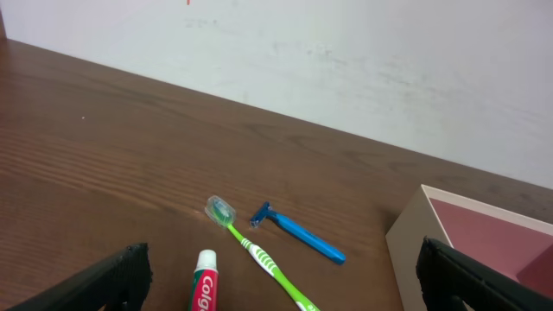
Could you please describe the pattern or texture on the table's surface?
The table has a dark brown surface with a streaky wood-grain pattern.

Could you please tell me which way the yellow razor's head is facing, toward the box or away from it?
The razor is actually blue rather than yellow, and its head is at the end away from the box.

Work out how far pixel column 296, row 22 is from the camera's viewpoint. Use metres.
about 0.523m

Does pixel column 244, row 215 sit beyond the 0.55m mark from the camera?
no

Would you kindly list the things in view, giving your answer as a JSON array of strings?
["toothbrush", "razor", "tube of toothpaste", "box", "table", "wall", "gripper fingers"]

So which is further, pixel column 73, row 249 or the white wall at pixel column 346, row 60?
the white wall at pixel column 346, row 60

